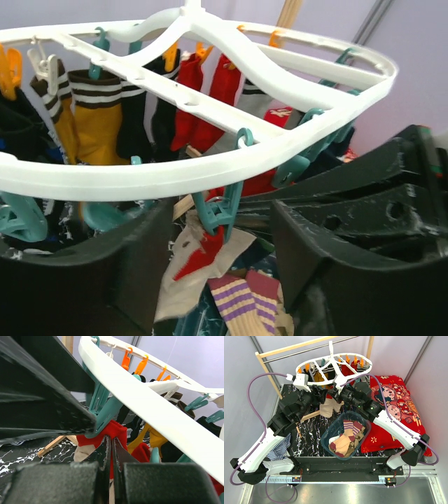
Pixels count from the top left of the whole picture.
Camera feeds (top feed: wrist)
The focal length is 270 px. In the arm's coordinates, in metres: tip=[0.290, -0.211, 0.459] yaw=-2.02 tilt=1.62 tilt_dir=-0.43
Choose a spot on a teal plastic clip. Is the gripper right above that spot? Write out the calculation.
Teal plastic clip: at (209, 214)
Going straight down, the gripper lands at: (221, 205)
Gap right in the image ≈ -0.004 m
Gap up in the image ≈ 0.001 m
Image right, in the arm's axes = (cos(yaw), sin(yaw)) = (cos(-2.02), sin(-2.02)) = (-0.434, -0.901)
Image up, in the arm's axes = (-sin(yaw), cos(yaw)) = (0.901, -0.434)
Move = gap right × image right + gap up × image up = -0.004 × (-0.434, -0.901) + 0.001 × (0.901, -0.434) = (0.003, 0.003) m
Target = tip + move = (0.290, -0.211) + (0.003, 0.003) = (0.293, -0.208) m
Length of the move = √(0.003² + 0.003²) = 0.004 m
Lined up (within 0.02 m)? 0.004 < 0.02, so yes
